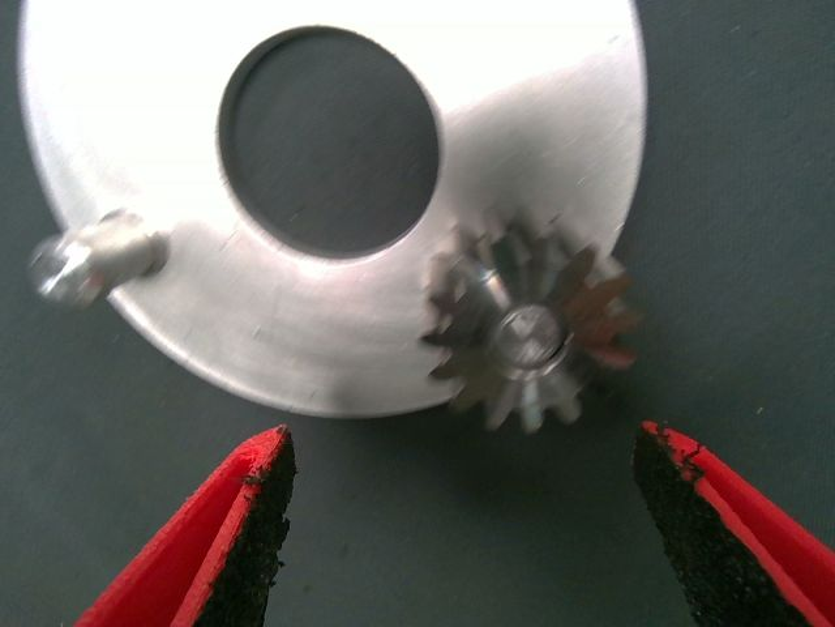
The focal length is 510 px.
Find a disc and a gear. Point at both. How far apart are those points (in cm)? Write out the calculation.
Disc: pixel (531, 84), depth ≈ 10.3 cm
Gear: pixel (529, 312), depth ≈ 9.4 cm
Gap across the image ≈ 4.7 cm
Depth gap = 10.3 − 9.4 = 0.9 cm
Distance = √(gap across the image² + depth gap²) = √(4.7² + 0.9²) = 4.8 cm
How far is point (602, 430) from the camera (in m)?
0.141
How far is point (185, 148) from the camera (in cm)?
11.3
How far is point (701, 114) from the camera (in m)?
0.109
